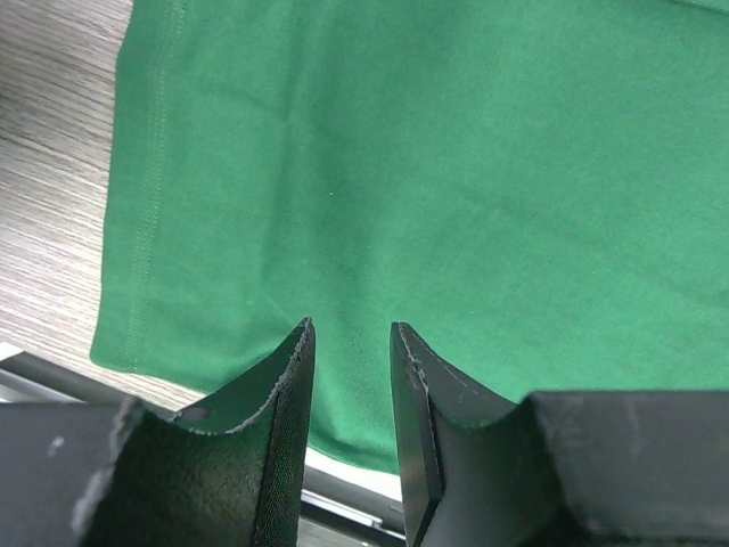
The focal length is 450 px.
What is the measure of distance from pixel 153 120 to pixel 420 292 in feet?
0.471

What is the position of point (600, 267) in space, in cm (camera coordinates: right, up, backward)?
(10.5, 0.4, -19.9)

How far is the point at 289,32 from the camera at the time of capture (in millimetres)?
180

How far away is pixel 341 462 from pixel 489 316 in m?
0.111

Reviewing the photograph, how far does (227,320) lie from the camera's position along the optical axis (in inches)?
8.90

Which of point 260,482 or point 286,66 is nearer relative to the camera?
point 260,482

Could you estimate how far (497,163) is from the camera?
0.189 meters

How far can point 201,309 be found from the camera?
0.226 meters

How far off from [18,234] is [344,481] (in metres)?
0.220

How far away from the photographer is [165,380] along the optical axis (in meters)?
0.241

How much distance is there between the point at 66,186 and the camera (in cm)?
21.5

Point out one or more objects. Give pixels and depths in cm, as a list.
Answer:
- green cloth (433,170): 19.3 cm

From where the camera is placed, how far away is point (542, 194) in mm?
192

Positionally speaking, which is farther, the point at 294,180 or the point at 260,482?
the point at 294,180

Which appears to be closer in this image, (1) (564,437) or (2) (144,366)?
(1) (564,437)

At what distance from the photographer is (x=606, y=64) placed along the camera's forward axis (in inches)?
6.81

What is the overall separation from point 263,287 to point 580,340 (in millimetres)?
154

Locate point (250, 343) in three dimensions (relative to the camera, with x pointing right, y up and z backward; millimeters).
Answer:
(-59, -35, -228)
